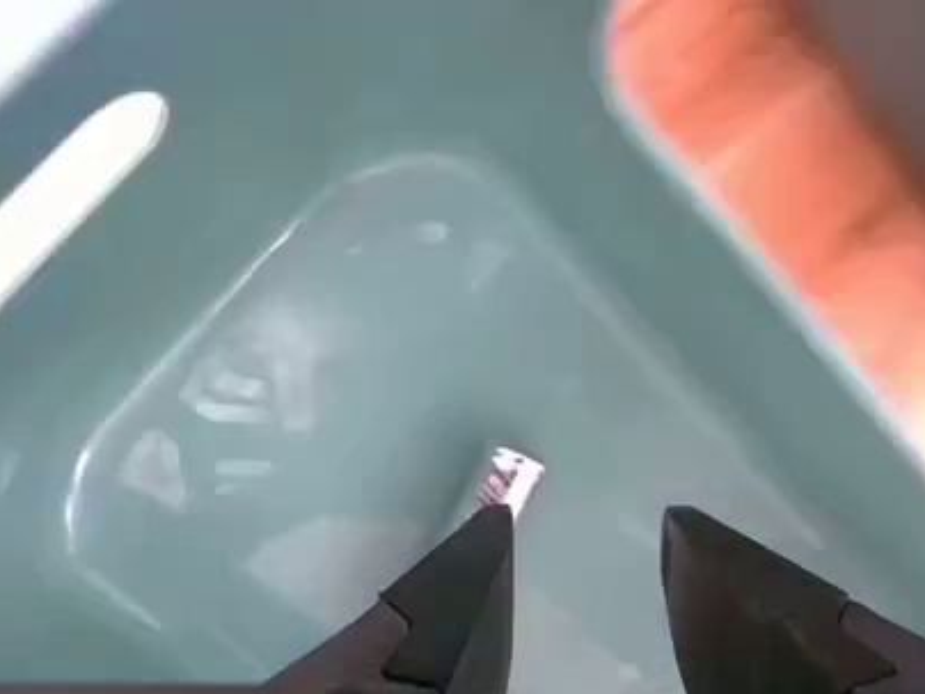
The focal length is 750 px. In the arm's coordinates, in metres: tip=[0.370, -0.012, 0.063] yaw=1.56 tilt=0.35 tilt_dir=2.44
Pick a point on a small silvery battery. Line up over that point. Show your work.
Small silvery battery: pixel (509, 479)
Where the gripper would land: (513, 494)
Error right in the picture ≈ -0.001 m
Error up in the picture ≈ 0.003 m
Picture right, in the arm's axes = (cos(yaw), sin(yaw)) = (cos(1.56), sin(1.56)) = (0.011, 1.000)
Picture up, in the arm's axes = (-sin(yaw), cos(yaw)) = (-1.000, 0.011)
Move = error right × picture right + error up × picture up = -0.001 × (0.011, 1.000) + 0.003 × (-1.000, 0.011) = (-0.003, -0.001) m
New position = tip + move = (0.370, -0.012) + (-0.003, -0.001) = (0.367, -0.013) m
Length of the move = √((-0.003)² + (-0.001)²) = 0.003 m
Lined up before moving (within 0.02 m)? 0.003 < 0.02, so yes
